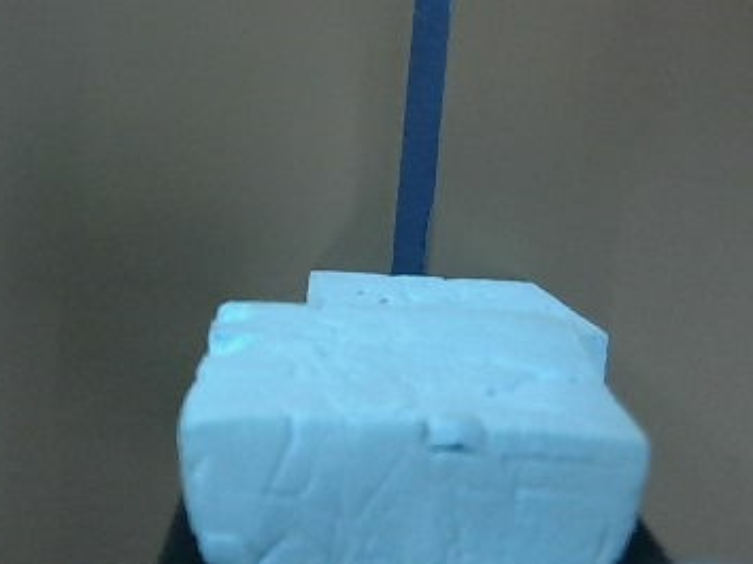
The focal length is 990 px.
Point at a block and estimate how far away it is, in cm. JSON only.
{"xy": [411, 460], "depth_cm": 12.6}
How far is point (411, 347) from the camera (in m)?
0.146
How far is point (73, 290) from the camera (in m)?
0.256
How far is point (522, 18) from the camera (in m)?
0.260
